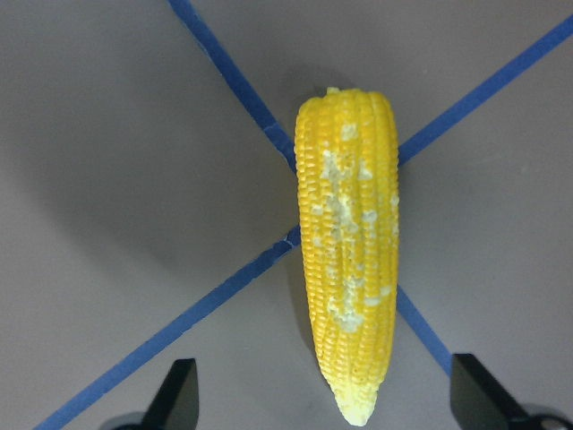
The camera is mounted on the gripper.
What distance is the surface at (273, 93) from the camera at? Tell me briefly.
Answer:
Roughly 22.8 centimetres from the viewpoint.
Can you tell if the surface at (296, 189) is more than 10 centimetres away from the camera? Return a boolean.
Answer:
true
Under 10 centimetres from the camera, the surface at (30, 144)? Return a boolean.
Answer:
false
Depth of the surface at (476, 105) from the viewer? Tell me briefly.
Answer:
Roughly 24.2 centimetres from the viewpoint.
What is the depth value of the surface at (495, 145)? Tell me briefly.
Answer:
24.7 centimetres or so.
